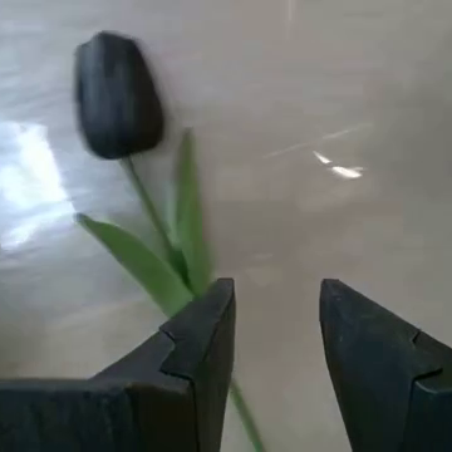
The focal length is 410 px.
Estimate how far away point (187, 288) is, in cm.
18.6
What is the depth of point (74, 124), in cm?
17.3
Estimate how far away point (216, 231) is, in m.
0.19
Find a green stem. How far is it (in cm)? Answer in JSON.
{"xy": [244, 416], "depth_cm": 20.3}
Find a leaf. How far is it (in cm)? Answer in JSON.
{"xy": [148, 269], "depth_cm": 18.1}
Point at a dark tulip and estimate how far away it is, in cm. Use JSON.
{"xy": [121, 114], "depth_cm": 16.0}
